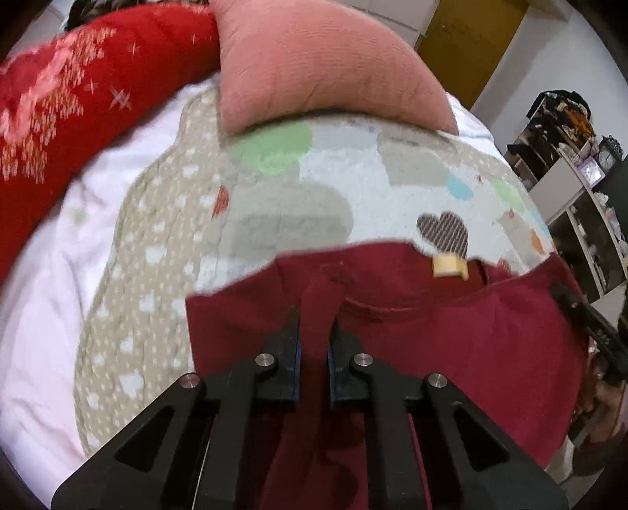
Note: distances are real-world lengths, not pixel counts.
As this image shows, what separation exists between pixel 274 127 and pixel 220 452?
27.8 cm

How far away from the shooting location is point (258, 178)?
21.2cm

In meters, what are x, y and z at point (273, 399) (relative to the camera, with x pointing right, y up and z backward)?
(-0.011, -0.044, -0.064)

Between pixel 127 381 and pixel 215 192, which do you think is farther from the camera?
pixel 215 192

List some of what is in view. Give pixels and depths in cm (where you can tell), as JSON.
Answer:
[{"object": "pink ribbed pillow", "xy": [314, 63], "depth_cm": 19.9}, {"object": "red flowered cushion", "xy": [71, 98]}, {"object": "heart-patterned quilt", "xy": [283, 220], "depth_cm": 19.8}, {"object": "dark red garment", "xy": [451, 334], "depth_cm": 14.5}, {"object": "tan neck label", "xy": [450, 267], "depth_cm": 19.6}, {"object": "yellow-brown door", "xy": [467, 43]}]

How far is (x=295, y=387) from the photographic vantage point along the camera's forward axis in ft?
0.227

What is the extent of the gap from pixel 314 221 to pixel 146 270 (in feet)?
0.462

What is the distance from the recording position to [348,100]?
0.256m

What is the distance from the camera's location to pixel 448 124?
33.0cm

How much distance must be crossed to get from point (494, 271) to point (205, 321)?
0.275m

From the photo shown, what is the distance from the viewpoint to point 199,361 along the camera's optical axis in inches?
4.51

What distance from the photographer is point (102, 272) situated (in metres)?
0.133

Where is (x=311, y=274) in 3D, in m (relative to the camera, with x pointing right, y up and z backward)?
(0.000, -0.011, -0.155)

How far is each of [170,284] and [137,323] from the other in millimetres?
38

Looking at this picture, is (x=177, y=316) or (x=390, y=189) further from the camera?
(x=390, y=189)

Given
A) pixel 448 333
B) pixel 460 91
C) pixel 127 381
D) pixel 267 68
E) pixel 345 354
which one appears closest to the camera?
pixel 345 354

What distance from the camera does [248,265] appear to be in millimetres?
173

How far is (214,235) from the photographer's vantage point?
17.8 cm
